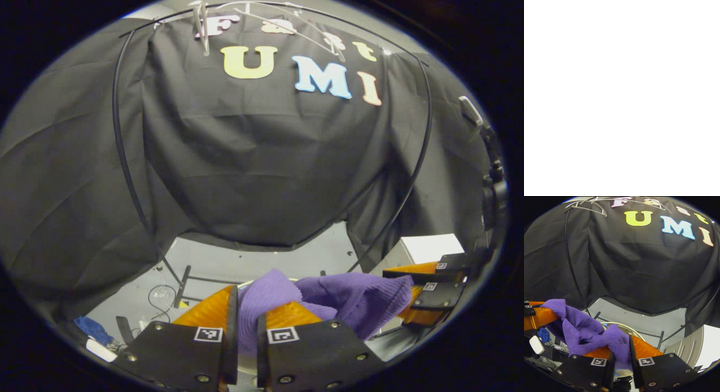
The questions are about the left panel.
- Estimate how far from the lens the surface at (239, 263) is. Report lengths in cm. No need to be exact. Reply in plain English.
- The surface at (239, 263) appears at a camera distance of 115cm.
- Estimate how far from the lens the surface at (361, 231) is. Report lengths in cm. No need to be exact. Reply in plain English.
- The surface at (361, 231) appears at a camera distance of 121cm.
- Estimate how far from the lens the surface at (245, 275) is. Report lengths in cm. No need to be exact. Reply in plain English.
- The surface at (245, 275) appears at a camera distance of 109cm.
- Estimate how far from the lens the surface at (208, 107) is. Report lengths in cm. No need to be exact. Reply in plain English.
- The surface at (208, 107) appears at a camera distance of 73cm.
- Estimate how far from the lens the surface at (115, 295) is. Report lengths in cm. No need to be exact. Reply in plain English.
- The surface at (115, 295) appears at a camera distance of 68cm.
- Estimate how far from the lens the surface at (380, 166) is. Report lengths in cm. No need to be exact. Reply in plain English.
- The surface at (380, 166) appears at a camera distance of 84cm.
